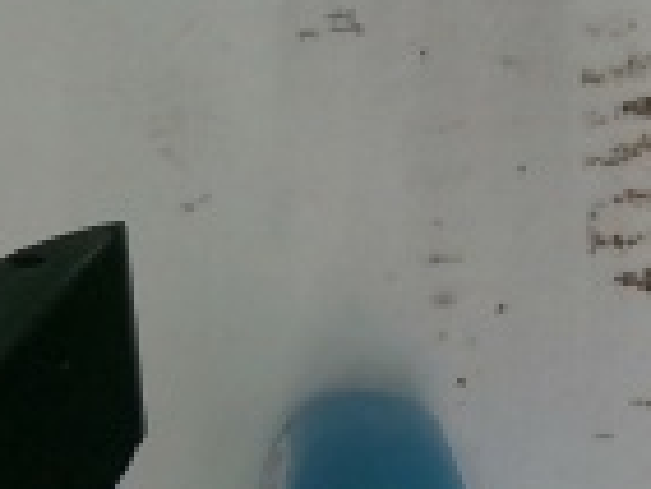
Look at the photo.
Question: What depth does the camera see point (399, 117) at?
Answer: 25.4 centimeters.

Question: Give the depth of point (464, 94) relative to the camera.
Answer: 25.3 centimeters.

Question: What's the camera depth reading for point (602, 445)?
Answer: 26.2 centimeters.

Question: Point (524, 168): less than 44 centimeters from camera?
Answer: Yes.

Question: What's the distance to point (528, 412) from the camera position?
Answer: 26.1 centimeters.

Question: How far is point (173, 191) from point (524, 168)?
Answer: 8.9 centimeters.

